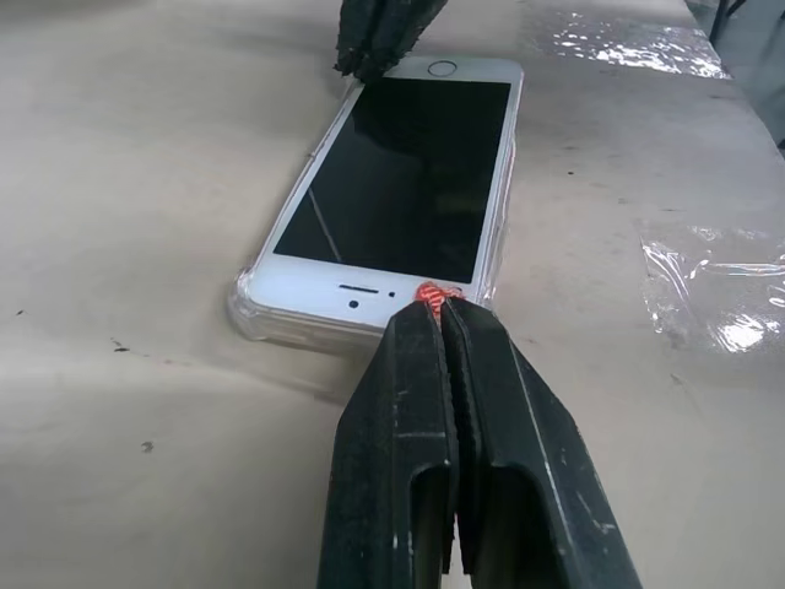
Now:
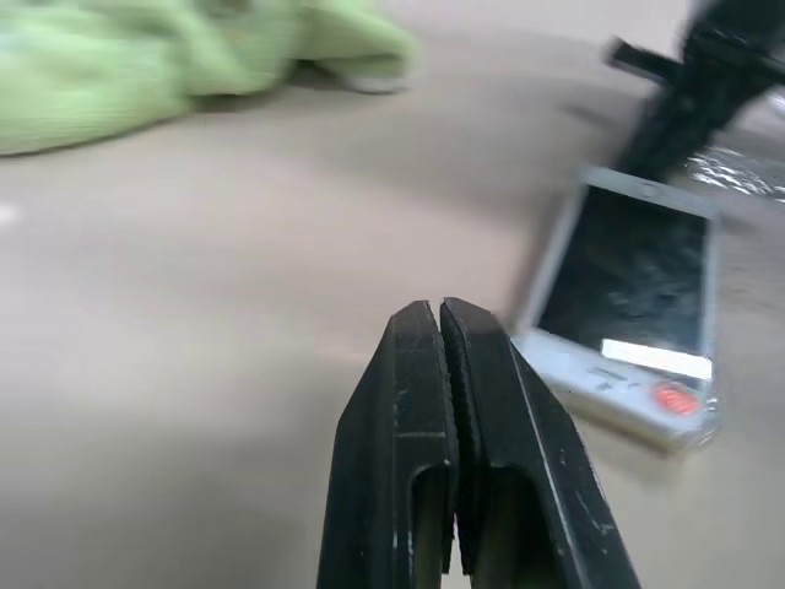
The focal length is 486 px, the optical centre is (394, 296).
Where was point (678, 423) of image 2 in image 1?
hidden
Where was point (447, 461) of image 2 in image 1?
on the gripper
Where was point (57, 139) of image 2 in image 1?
out of view
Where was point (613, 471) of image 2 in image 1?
hidden
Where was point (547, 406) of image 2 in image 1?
on the gripper
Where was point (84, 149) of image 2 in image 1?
out of view
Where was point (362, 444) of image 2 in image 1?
on the gripper
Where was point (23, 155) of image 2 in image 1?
out of view
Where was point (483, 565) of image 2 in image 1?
on the gripper
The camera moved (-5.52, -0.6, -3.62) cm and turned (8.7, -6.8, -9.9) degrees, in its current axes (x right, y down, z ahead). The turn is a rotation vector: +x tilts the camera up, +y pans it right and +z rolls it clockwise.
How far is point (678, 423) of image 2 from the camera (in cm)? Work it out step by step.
Same point in image 1: hidden, so can't triangulate
Estimated depth: about 14.7 cm
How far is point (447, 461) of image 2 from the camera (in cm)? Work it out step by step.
Same point in image 1: it moves with the camera, so can't triangulate
Estimated depth: about 5.8 cm
